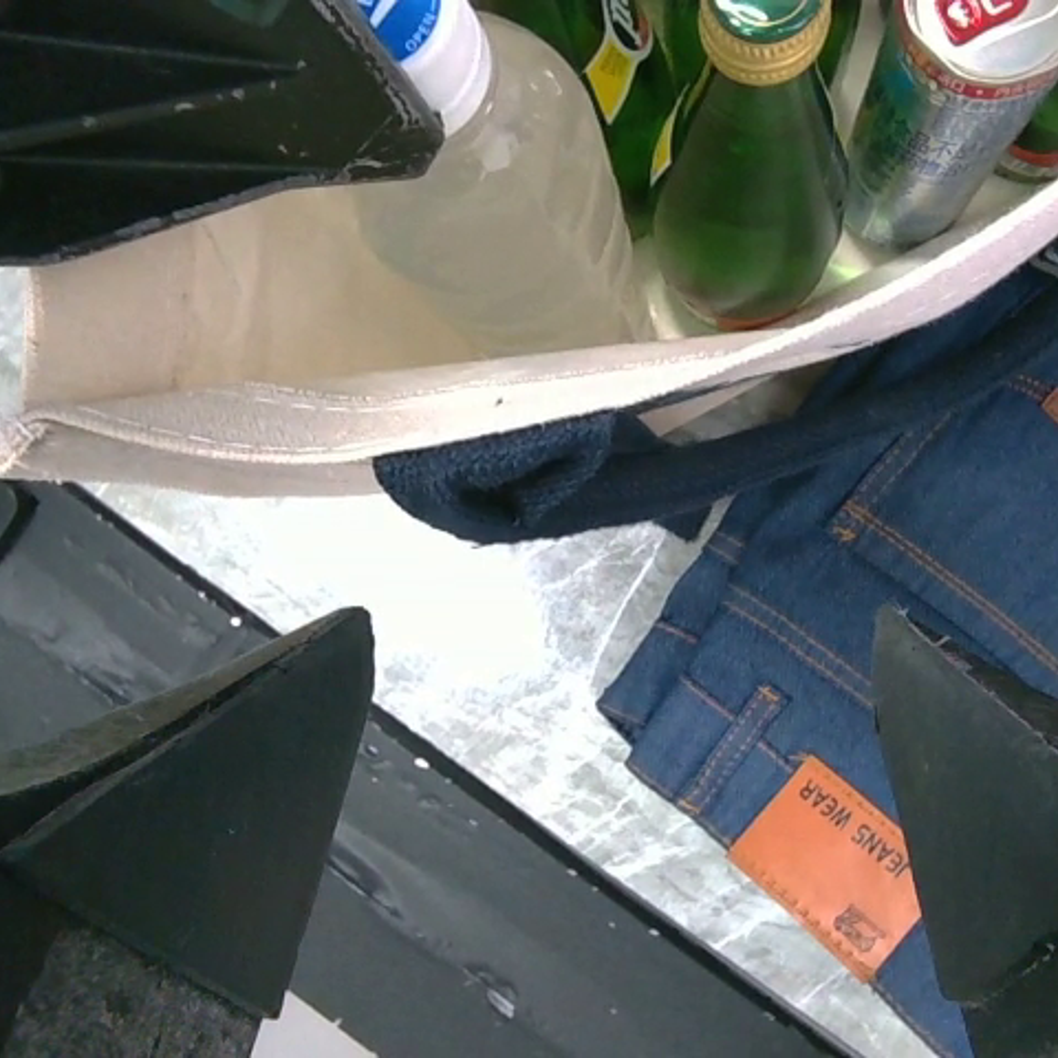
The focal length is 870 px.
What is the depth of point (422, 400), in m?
0.14
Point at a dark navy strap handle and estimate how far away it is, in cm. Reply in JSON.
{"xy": [558, 479], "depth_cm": 13.2}
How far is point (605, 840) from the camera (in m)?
0.37
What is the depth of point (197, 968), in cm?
9.3
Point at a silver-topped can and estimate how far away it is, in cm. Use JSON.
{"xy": [966, 67], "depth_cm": 23.1}
